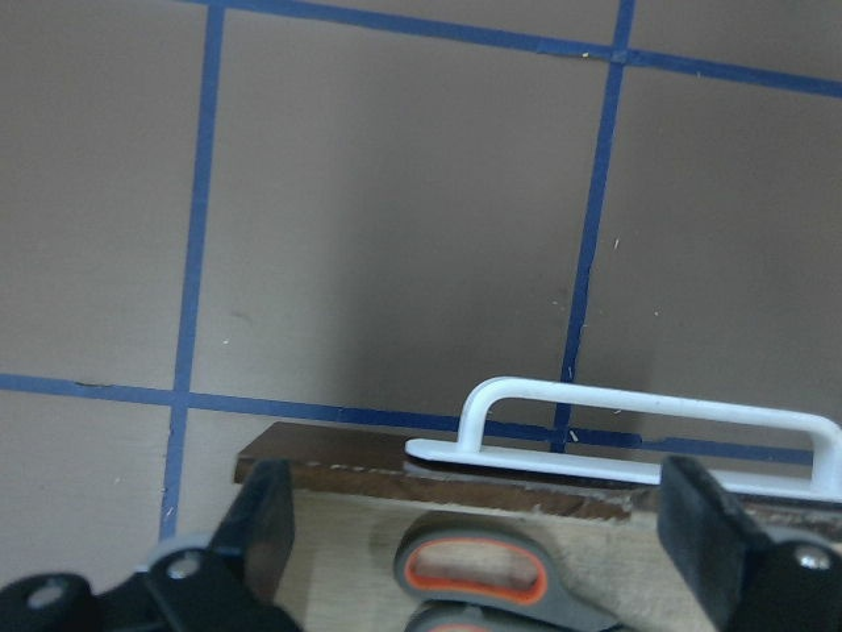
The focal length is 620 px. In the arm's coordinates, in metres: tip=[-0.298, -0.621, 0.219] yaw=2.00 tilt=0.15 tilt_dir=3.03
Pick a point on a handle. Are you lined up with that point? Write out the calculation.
Handle: at (822, 486)
Where the gripper would land: (431, 346)
Error right in the image ≈ 0.160 m
Error up in the image ≈ -0.046 m
Image right, in the arm's axes = (cos(yaw), sin(yaw)) = (cos(2.00), sin(2.00)) = (-0.416, 0.909)
Image up, in the arm's axes = (-sin(yaw), cos(yaw)) = (-0.909, -0.416)
Move = error right · image right + error up · image up = 0.160 · (-0.416, 0.909) + (-0.046) · (-0.909, -0.416) = (-0.025, 0.165) m
Target = tip + move = (-0.298, -0.621) + (-0.025, 0.165) = (-0.323, -0.456) m
Length of the move = √((-0.025)² + 0.165²) = 0.167 m
Lined up (within 0.02 m)? 0.167 ≥ 0.02, so no
